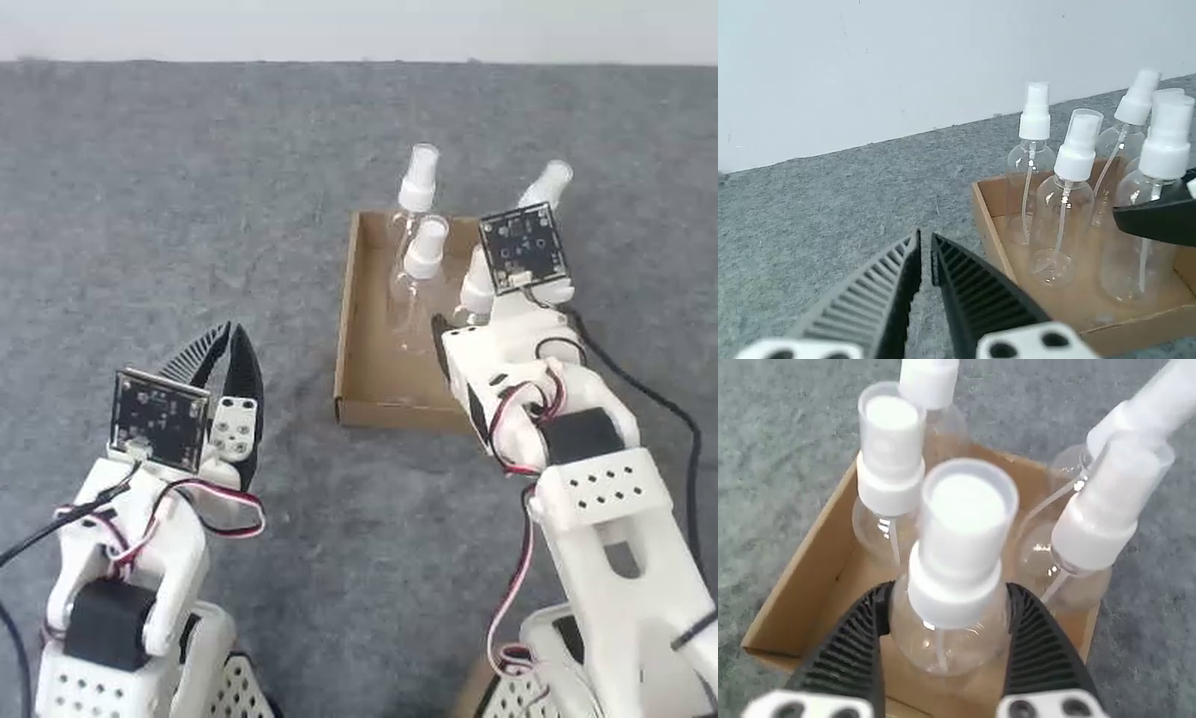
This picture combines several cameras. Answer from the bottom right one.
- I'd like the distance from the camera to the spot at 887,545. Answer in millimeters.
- 154 millimeters or so.
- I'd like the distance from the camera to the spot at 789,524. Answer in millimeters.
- 242 millimeters or so.
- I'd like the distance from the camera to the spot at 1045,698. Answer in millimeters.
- 79 millimeters or so.
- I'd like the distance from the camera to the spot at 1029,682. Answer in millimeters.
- 89 millimeters or so.
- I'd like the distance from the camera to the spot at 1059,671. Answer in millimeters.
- 90 millimeters or so.
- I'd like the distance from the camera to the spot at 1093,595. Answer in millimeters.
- 140 millimeters or so.
